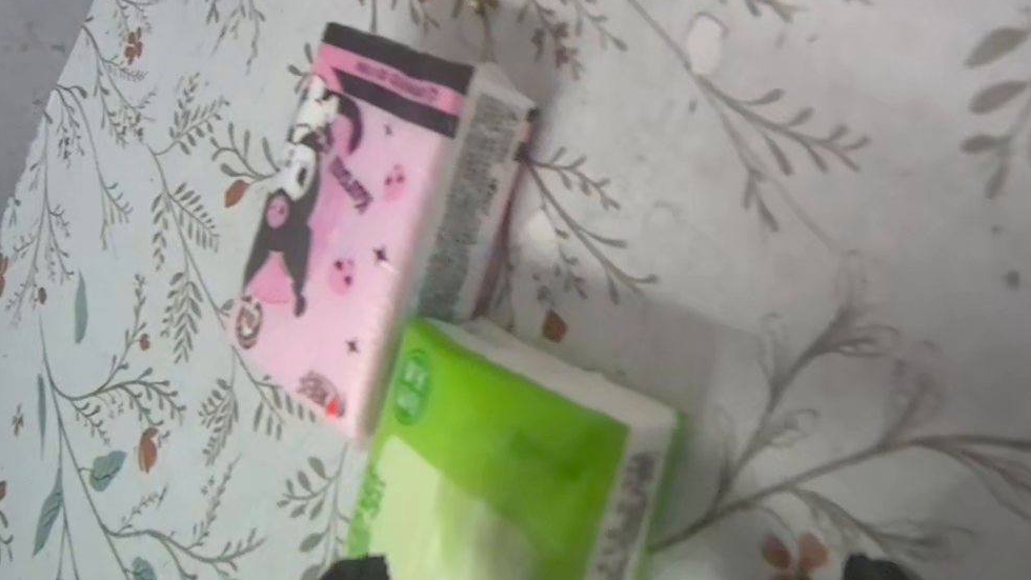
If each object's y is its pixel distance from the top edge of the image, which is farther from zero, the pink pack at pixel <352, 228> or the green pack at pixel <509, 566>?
the green pack
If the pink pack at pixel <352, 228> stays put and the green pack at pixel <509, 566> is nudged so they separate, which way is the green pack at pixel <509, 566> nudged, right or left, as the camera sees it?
right
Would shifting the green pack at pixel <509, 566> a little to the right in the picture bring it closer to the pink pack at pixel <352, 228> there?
no
